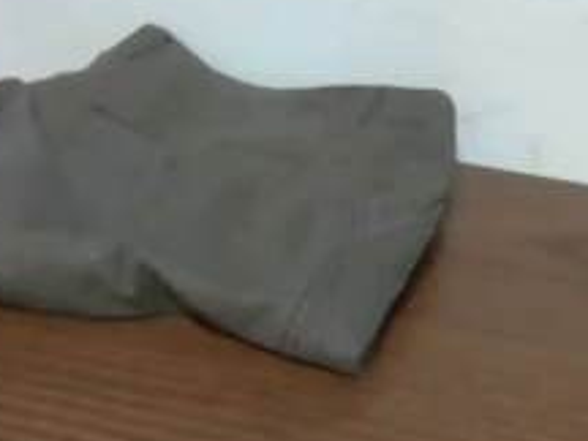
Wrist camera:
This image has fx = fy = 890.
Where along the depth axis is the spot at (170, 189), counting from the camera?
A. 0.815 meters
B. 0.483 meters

B. 0.483 meters

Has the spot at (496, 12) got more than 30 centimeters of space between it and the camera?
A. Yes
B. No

A. Yes

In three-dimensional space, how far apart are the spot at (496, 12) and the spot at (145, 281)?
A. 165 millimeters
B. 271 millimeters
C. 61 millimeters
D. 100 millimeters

B. 271 millimeters

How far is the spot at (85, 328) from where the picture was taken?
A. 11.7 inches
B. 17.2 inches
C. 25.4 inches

B. 17.2 inches

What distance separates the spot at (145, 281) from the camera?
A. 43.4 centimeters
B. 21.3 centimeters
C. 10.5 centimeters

A. 43.4 centimeters

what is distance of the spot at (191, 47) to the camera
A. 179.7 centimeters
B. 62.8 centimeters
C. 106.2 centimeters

B. 62.8 centimeters

